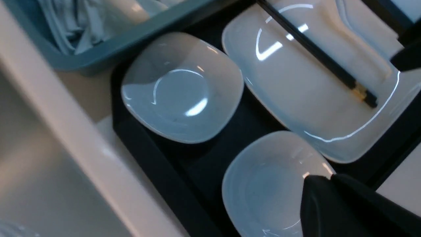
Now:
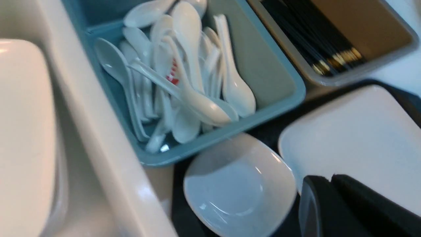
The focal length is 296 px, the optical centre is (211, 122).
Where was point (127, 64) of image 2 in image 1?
out of view
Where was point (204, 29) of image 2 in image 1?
out of view
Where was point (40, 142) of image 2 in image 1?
out of view
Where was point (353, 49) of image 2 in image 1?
out of view
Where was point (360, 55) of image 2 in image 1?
out of view
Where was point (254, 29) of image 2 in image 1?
out of view
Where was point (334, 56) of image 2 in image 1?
out of view
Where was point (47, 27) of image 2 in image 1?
out of view
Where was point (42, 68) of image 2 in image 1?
out of view
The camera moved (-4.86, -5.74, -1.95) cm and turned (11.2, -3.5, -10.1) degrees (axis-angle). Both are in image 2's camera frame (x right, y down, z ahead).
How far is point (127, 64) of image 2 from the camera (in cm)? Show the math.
Match in image 1: out of view, so can't triangulate
Estimated depth ≈ 39.2 cm
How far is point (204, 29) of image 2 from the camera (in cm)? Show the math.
Match in image 1: out of view, so can't triangulate
Estimated depth ≈ 45.7 cm
